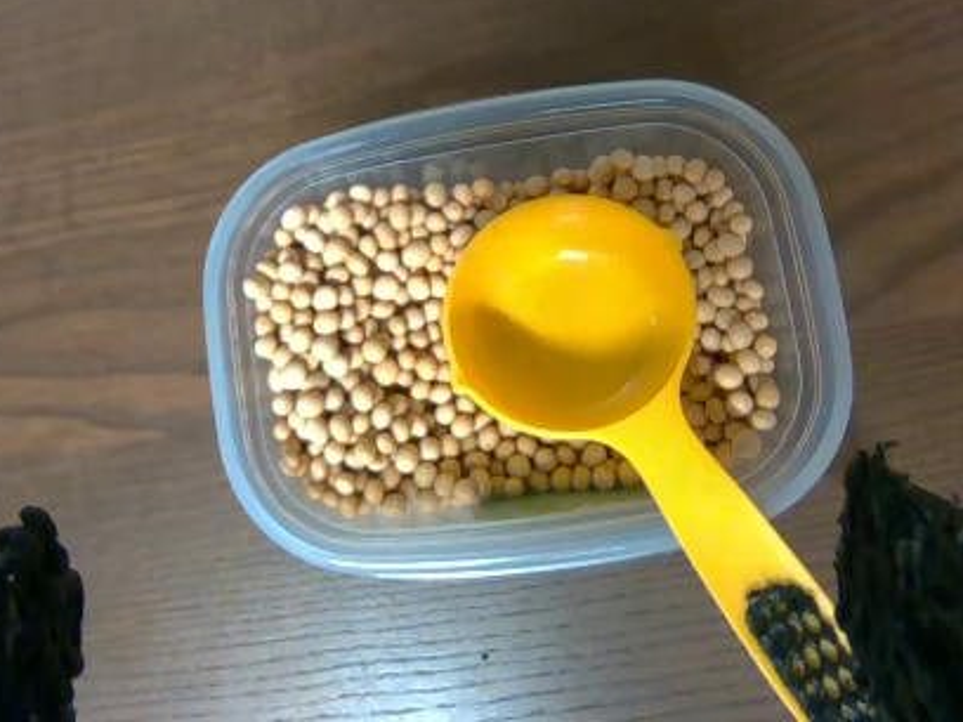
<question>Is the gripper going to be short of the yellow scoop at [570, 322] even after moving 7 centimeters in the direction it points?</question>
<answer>Yes</answer>
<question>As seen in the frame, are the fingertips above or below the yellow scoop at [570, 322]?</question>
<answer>Below</answer>
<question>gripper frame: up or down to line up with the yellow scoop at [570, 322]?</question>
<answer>Down</answer>
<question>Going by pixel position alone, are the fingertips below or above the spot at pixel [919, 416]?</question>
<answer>Below</answer>
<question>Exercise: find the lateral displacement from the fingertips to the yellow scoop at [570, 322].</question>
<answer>Right: 3.8 centimeters</answer>
